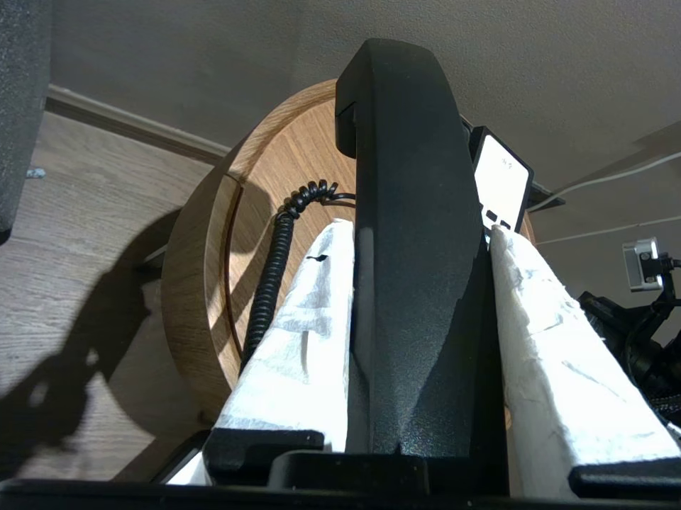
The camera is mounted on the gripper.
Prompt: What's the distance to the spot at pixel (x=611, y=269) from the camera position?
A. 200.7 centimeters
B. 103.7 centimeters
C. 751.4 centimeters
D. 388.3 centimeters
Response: B.

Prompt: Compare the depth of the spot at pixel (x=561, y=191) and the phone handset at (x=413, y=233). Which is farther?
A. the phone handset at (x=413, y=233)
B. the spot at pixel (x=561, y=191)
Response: B.

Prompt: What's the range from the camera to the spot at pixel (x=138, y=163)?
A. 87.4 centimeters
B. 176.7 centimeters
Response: A.

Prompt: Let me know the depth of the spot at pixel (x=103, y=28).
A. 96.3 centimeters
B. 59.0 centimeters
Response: B.

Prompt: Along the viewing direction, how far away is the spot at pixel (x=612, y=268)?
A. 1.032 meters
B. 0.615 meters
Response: A.

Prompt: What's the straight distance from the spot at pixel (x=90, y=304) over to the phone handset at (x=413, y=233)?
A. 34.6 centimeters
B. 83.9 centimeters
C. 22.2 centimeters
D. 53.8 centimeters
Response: B.

